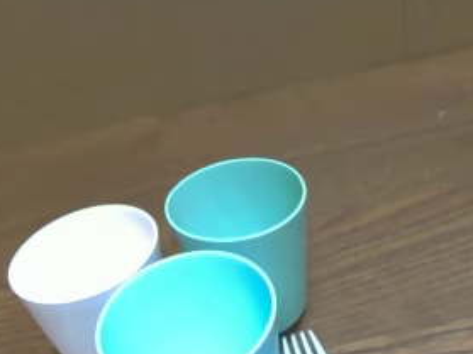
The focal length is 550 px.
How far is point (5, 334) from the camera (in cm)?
35.7
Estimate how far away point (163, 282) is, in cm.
25.5
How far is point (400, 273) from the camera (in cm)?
33.7
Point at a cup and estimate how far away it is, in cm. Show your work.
Pixel: (80, 256)
Edges: (58, 351), (101, 205)
Span in the image = √((101 - 58)² + (351 - 205)²) = 152 px
Real span ≈ 7.8 cm
Distance from the camera = focal length × real span / span in the image = 550 × 7.8 / 152 = 28.2 cm
